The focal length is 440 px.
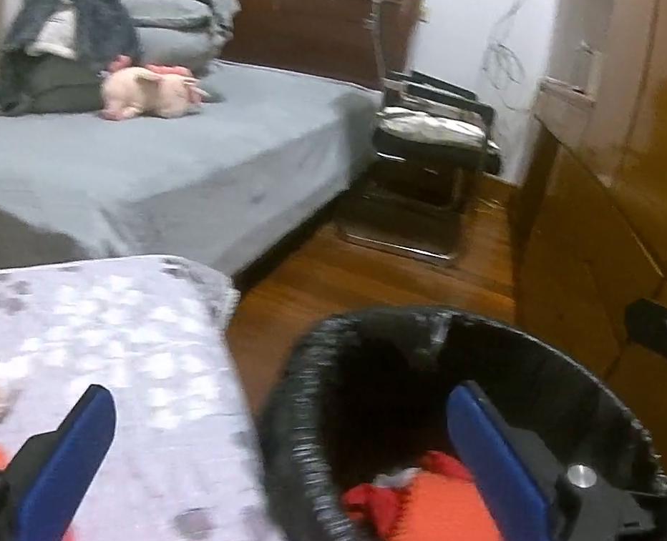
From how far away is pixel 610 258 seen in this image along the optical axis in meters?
0.744

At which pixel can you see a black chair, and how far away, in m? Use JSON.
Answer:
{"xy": [432, 149], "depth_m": 1.442}

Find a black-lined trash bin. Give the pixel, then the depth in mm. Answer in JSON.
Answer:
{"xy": [425, 349], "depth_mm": 390}

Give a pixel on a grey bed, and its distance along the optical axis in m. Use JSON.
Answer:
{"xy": [110, 163], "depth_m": 0.753}

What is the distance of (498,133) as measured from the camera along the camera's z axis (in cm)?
220.2

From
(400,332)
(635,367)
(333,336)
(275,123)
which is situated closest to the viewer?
(333,336)

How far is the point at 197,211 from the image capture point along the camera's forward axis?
2.854 ft

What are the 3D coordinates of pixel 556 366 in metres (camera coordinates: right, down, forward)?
(0.232, 0.098, 0.404)

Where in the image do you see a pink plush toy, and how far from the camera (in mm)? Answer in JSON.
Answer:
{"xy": [146, 91], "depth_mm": 1090}

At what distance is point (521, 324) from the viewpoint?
1326mm

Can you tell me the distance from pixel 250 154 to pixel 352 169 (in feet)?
2.568

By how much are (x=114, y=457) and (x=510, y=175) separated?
2.429m

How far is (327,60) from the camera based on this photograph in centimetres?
224.9

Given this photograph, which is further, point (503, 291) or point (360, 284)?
point (503, 291)

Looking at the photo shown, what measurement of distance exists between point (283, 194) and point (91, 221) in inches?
26.82

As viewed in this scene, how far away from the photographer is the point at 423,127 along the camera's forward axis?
146.0cm

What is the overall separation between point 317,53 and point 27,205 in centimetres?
201.6

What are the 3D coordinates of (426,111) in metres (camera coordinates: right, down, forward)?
(0.348, -0.568, 1.493)

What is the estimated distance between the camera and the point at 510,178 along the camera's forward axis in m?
2.290

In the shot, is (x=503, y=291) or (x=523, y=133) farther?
(x=523, y=133)

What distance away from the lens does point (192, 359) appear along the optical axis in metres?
0.329
